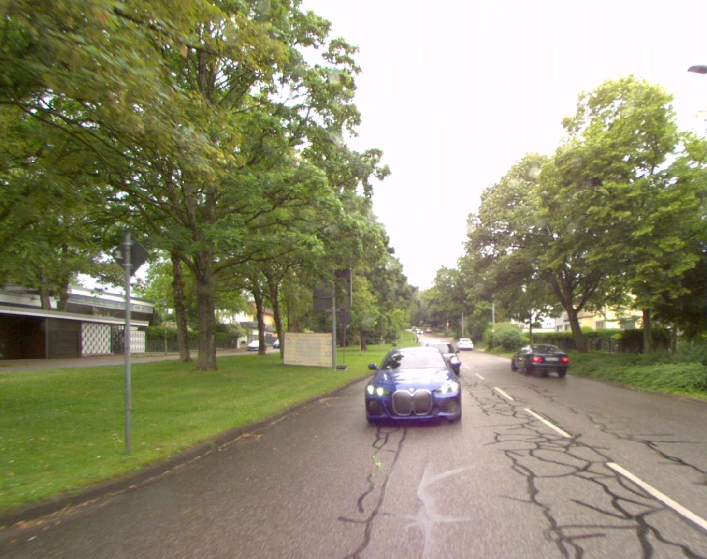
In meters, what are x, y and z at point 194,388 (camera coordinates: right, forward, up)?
(-4.83, 14.47, -3.46)

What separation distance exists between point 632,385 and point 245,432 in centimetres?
1243

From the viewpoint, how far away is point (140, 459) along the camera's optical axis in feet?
21.5

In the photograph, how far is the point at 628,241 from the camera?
13.9 meters

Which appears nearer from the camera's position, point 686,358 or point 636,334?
point 686,358

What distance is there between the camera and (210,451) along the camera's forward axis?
22.8ft

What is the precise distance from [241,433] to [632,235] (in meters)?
13.0

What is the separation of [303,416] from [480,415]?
14.0ft

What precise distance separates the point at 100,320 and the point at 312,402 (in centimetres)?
3271

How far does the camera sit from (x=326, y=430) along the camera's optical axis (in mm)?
8651

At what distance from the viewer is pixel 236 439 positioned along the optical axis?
7832mm

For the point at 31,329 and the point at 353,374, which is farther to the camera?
the point at 31,329

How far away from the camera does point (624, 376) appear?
1402 centimetres

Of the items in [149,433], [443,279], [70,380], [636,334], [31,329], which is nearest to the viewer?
[149,433]

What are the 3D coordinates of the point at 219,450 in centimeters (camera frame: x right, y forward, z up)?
(-210, 725, -278)

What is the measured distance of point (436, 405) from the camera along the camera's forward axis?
25.4 feet

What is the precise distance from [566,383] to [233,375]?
12680mm

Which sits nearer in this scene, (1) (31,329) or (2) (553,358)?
(2) (553,358)

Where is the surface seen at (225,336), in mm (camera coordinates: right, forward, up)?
(-16662, 62893, -7980)

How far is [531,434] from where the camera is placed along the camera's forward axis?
689cm

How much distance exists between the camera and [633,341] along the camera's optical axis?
23068mm

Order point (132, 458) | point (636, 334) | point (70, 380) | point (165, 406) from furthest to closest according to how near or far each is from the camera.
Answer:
point (636, 334)
point (70, 380)
point (165, 406)
point (132, 458)

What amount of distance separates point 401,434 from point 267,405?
4.83m
